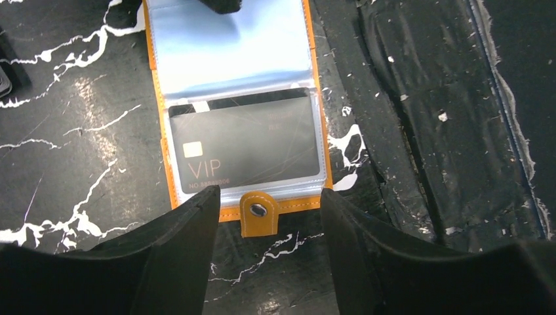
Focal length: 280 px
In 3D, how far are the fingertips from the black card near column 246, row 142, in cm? roughly 4.0 cm
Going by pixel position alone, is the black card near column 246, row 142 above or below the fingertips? above
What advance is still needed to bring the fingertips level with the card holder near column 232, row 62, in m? roughly 0.076 m
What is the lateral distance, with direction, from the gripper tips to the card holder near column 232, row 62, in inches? 0.9 in left
